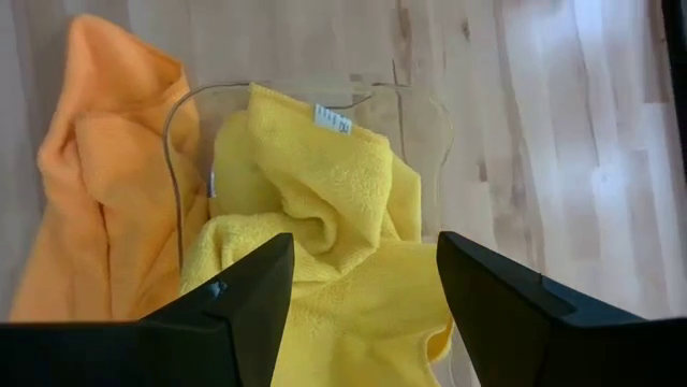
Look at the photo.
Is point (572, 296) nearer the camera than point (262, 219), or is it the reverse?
point (572, 296)
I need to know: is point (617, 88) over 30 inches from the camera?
no
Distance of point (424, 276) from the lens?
Point (424, 276) sits about 8.7 inches away.
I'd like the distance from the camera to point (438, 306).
Close to 8.7 inches.
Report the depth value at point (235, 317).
Looks like 2.4 inches.
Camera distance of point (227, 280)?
Maybe 2.9 inches.
